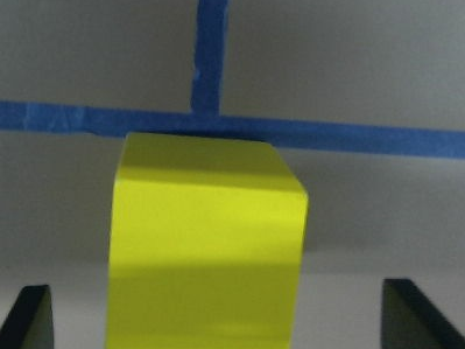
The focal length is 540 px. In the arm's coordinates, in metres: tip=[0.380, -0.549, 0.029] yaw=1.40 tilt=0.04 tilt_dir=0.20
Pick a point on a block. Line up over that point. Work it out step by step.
Block: at (203, 250)
Where the gripper would land: (212, 294)
Offset right in the image: about -0.004 m
Offset up in the image: about 0.022 m
Image right, in the arm's axes = (cos(yaw), sin(yaw)) = (cos(1.40), sin(1.40)) = (0.170, 0.985)
Image up, in the arm's axes = (-sin(yaw), cos(yaw)) = (-0.985, 0.170)
Move = offset right * image right + offset up * image up = -0.004 * (0.170, 0.985) + 0.022 * (-0.985, 0.170) = (-0.022, 0.000) m
New position = tip + move = (0.380, -0.549) + (-0.022, 0.000) = (0.358, -0.549) m
Distance to move = sqrt((-0.022)^2 + 0.000^2) = 0.022 m
Already lined up (within 0.02 m)? 0.022 >= 0.02, so no
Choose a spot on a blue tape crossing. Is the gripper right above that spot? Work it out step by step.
Blue tape crossing: at (210, 119)
Where the gripper would land: (212, 294)
Offset right in the image: about 0.003 m
Offset up in the image: about 0.046 m
Image right, in the arm's axes = (cos(yaw), sin(yaw)) = (cos(1.40), sin(1.40)) = (0.170, 0.985)
Image up, in the arm's axes = (-sin(yaw), cos(yaw)) = (-0.985, 0.170)
Move = offset right * image right + offset up * image up = 0.003 * (0.170, 0.985) + 0.046 * (-0.985, 0.170) = (-0.045, 0.011) m
New position = tip + move = (0.380, -0.549) + (-0.045, 0.011) = (0.335, -0.538) m
Distance to move = sqrt((-0.045)^2 + 0.011^2) = 0.046 m
Lined up (within 0.02 m)? 0.046 >= 0.02, so no
